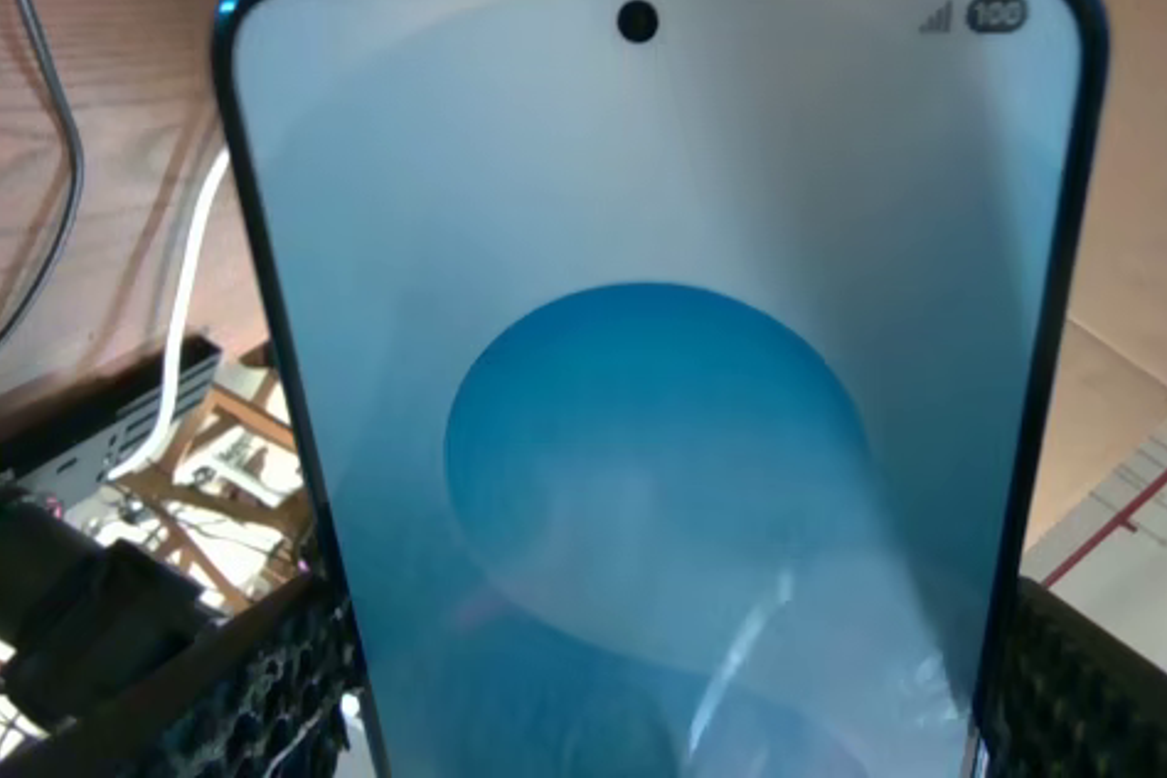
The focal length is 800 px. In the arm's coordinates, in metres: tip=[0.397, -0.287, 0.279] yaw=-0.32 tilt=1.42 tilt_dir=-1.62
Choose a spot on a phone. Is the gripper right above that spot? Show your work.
Phone: pixel (658, 336)
Where the gripper would land: (664, 618)
Error right in the image ≈ 0.031 m
Error up in the image ≈ 0.012 m
Image right, in the arm's axes = (cos(yaw), sin(yaw)) = (cos(-0.32), sin(-0.32)) = (0.949, -0.315)
Image up, in the arm's axes = (-sin(yaw), cos(yaw)) = (0.315, 0.949)
Move = error right * image right + error up * image up = 0.031 * (0.949, -0.315) + 0.012 * (0.315, 0.949) = (0.033, 0.002) m
New position = tip + move = (0.397, -0.287) + (0.033, 0.002) = (0.430, -0.285) m
Distance to move = sqrt(0.033^2 + 0.002^2) = 0.033 m
Lined up (within 0.02 m)? 0.033 >= 0.02, so no
